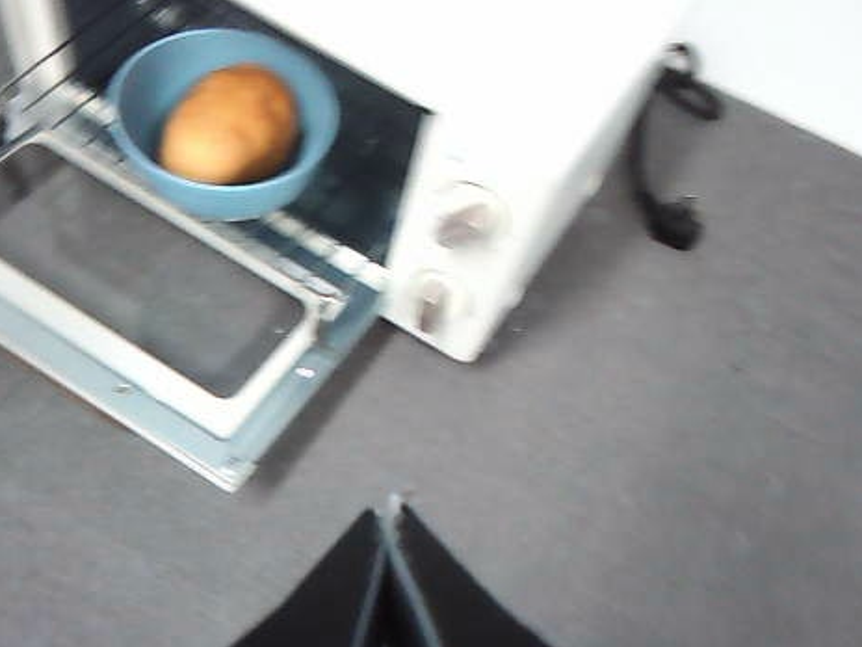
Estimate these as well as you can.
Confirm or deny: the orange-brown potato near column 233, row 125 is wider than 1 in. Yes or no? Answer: yes
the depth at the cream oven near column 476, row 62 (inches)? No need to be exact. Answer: 16
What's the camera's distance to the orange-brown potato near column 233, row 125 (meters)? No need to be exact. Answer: 0.44
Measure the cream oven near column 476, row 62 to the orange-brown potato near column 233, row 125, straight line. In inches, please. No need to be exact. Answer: 5
